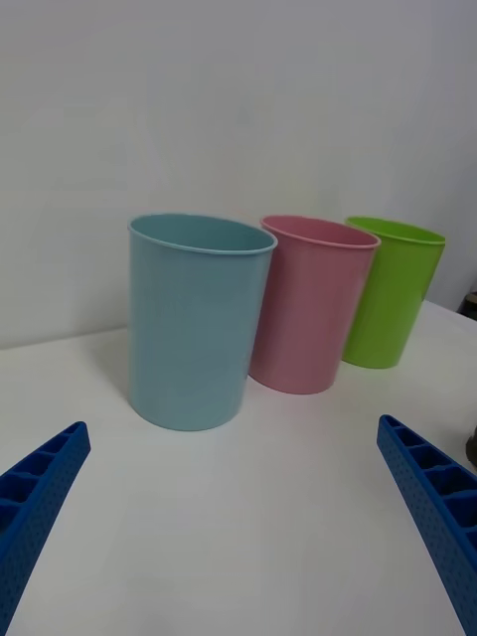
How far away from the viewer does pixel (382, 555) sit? 345 millimeters
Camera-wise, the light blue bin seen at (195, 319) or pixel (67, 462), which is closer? Pixel (67, 462)
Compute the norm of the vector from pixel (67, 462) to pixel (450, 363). 730 millimeters
